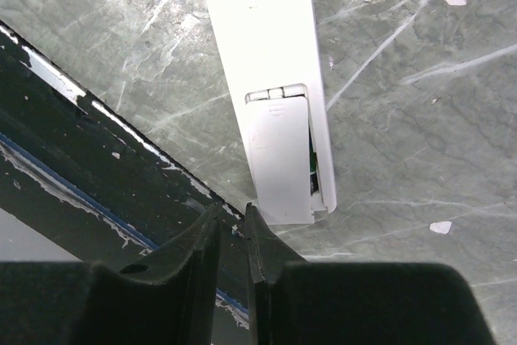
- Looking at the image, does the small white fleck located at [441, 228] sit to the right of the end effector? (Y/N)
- Y
